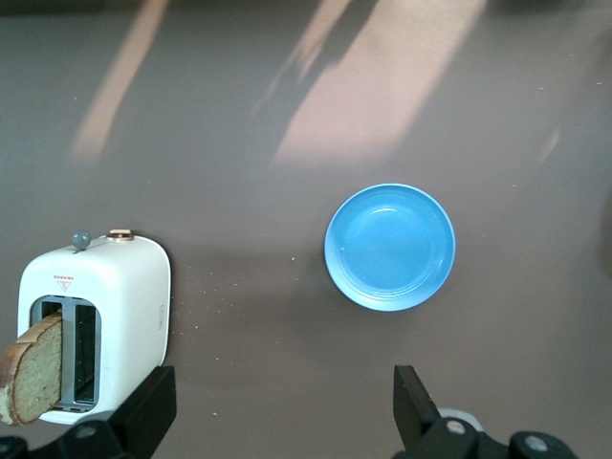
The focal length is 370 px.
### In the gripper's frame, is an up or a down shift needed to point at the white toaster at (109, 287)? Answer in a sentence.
To aim directly at the white toaster at (109, 287), the end effector must shift, in its own frame, down.

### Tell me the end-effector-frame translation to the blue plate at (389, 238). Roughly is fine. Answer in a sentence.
To land the fingertips on the blue plate at (389, 238), translate the gripper 14 cm right, 2 cm up and 42 cm forward.

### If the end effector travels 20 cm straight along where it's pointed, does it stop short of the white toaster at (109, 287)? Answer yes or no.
yes

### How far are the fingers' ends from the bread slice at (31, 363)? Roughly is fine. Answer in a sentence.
The gap between the jaw tips and the bread slice at (31, 363) is about 39 cm.

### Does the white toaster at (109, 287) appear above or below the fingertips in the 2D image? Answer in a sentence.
In the 2D image, the white toaster at (109, 287) is above the fingertips.

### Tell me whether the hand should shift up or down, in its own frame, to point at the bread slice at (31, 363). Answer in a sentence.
For pointing at the bread slice at (31, 363), the required vertical shift in gripper coordinates is down.

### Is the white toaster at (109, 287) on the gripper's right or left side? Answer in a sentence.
With respect to the fingers, the white toaster at (109, 287) is located on the left.

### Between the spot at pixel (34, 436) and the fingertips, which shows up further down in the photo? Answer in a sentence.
In the photo, the spot at pixel (34, 436) appears further down.

